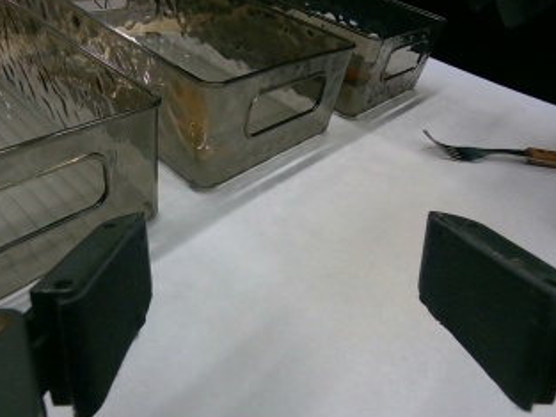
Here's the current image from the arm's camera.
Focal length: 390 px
- What distance is the spot at column 375, row 236 from the camera at?
- About 25.4cm.
- Depth-wise, the spot at column 237, row 361 or the spot at column 20, row 183: which comes first?
- The spot at column 20, row 183.
- Which is nearer to the camera, would you say: the spot at column 476, row 160 or the spot at column 553, row 226?
- The spot at column 553, row 226.
- Seen from the camera, which is farther off, the spot at column 254, row 352 or the spot at column 395, row 251?
- The spot at column 395, row 251.
